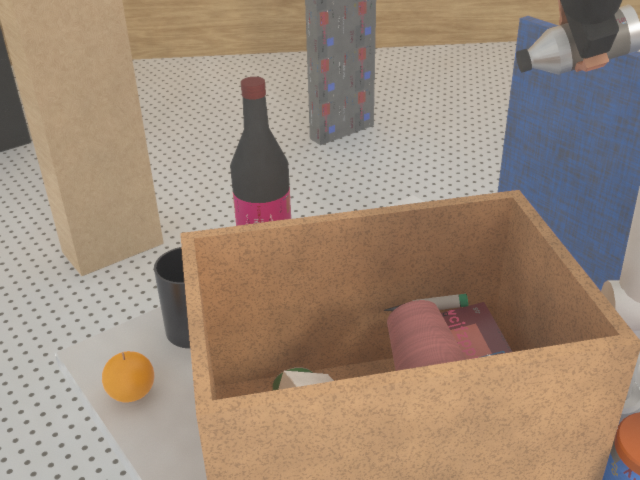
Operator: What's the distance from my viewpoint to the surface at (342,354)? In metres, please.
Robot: ~0.94 metres
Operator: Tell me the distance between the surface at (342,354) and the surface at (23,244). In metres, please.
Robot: ~1.72 metres
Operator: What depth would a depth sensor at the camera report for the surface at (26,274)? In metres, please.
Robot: ~2.24 metres
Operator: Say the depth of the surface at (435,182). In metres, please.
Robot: ~2.62 metres
